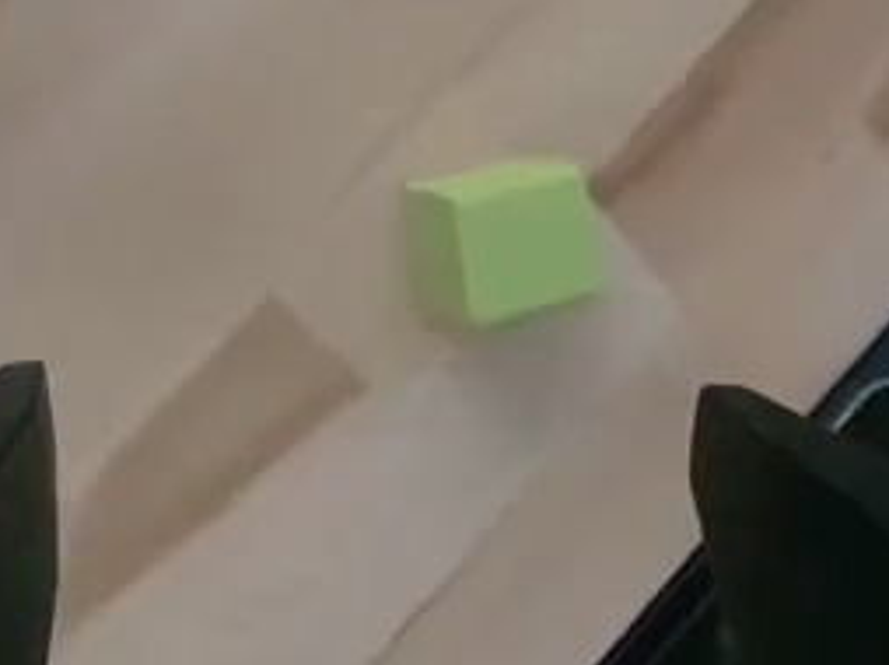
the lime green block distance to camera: 23.4 centimetres
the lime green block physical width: 4.0 centimetres
